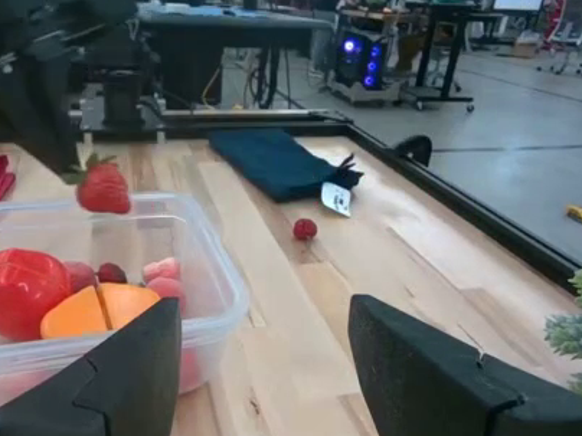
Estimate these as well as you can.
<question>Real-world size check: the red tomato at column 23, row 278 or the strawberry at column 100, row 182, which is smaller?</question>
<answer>the strawberry</answer>
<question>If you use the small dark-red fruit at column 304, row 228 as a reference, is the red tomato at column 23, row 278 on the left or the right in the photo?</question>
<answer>left</answer>
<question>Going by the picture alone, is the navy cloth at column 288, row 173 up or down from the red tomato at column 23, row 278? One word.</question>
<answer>up</answer>
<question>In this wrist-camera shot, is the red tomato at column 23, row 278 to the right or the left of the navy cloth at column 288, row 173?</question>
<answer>left</answer>
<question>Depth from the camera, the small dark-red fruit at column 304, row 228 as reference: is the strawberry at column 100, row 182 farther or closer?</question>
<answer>closer</answer>
